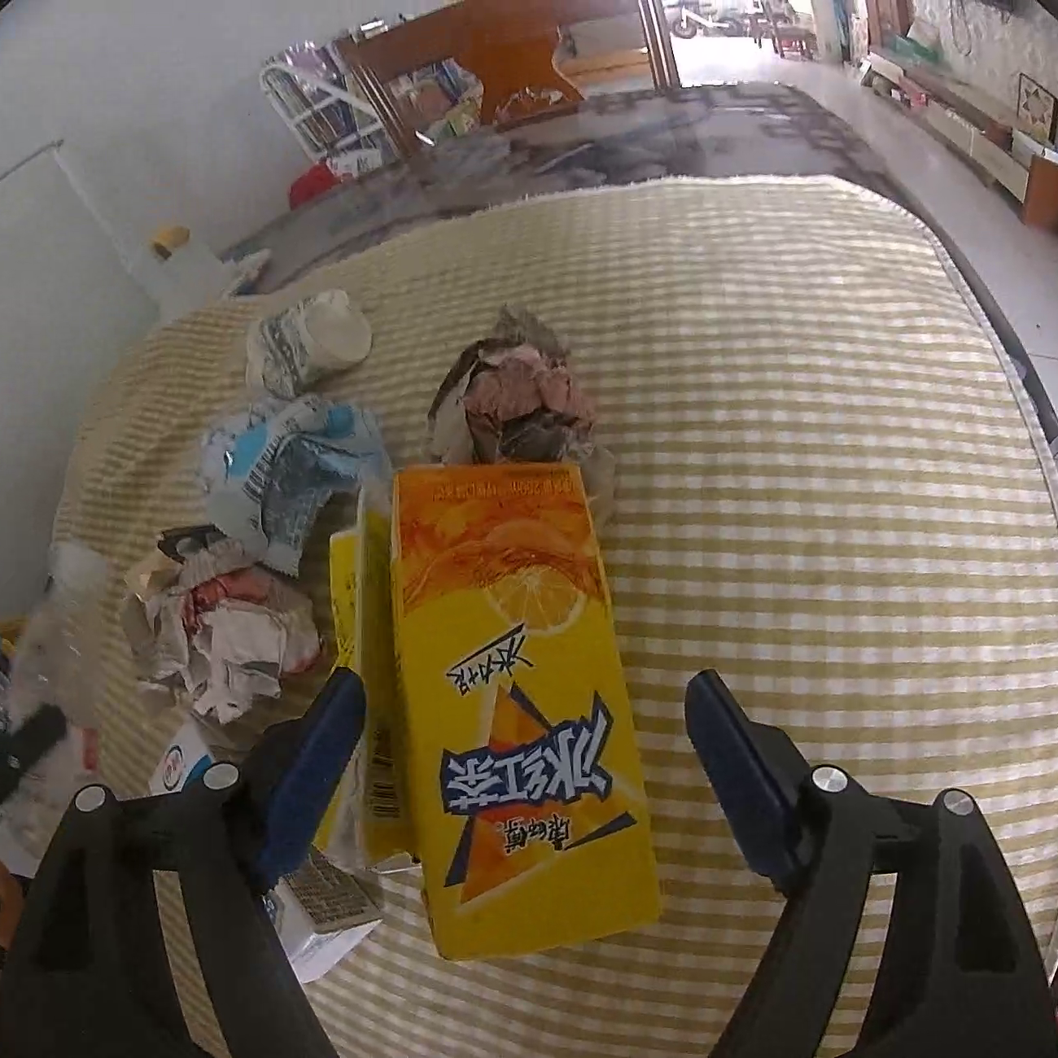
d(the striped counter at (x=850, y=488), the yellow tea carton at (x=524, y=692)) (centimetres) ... 13.4
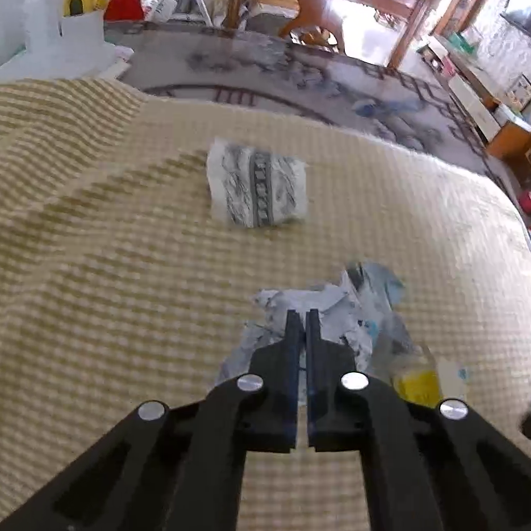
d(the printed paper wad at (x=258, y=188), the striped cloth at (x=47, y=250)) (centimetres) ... 18.2
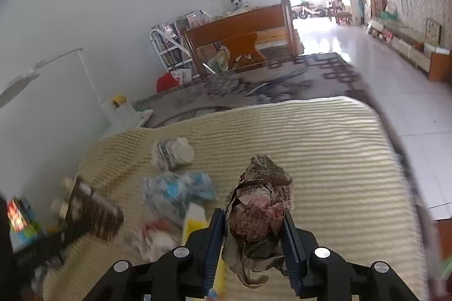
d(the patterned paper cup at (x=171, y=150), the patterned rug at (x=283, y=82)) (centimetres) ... 33.4
